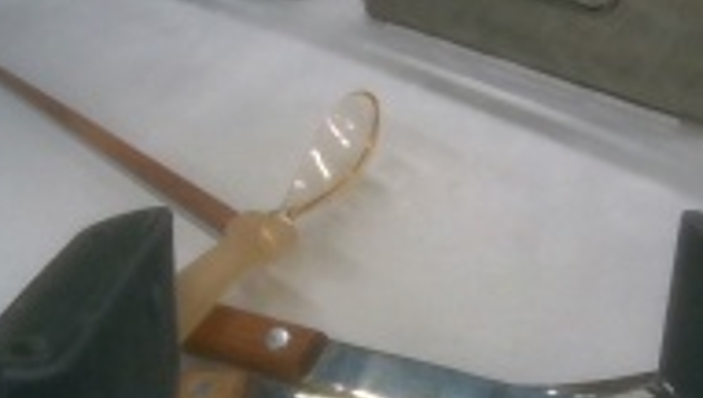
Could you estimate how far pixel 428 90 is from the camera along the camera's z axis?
0.900 ft

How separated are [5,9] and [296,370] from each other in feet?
0.982

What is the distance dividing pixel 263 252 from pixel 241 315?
18 mm

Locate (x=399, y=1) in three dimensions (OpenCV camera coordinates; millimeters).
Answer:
(17, -72, 294)

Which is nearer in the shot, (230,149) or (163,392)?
(163,392)

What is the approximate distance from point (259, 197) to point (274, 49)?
8.4cm

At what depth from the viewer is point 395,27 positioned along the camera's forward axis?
1.004 feet

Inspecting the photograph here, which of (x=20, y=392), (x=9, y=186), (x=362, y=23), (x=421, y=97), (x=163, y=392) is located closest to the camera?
(x=20, y=392)

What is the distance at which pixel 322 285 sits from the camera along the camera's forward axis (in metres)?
0.222

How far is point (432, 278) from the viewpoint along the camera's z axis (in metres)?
0.215

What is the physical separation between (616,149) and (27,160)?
21.0cm

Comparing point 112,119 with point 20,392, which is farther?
point 112,119

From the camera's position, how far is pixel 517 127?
0.250 metres

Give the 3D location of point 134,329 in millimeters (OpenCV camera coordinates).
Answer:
(-22, 13, 81)

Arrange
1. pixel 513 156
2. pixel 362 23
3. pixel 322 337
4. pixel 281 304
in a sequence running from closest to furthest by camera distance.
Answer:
pixel 322 337 < pixel 281 304 < pixel 513 156 < pixel 362 23

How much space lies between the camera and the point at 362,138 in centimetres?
26.4

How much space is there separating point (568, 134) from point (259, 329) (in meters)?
0.112

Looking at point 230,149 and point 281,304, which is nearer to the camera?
point 281,304

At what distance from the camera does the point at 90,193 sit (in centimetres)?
27.7

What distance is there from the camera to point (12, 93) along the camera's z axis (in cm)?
34.0

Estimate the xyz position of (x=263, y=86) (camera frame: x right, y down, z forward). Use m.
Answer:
(-0.033, -0.042, 0.300)

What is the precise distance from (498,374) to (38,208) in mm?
173

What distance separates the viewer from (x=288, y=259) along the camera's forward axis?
23.2 centimetres
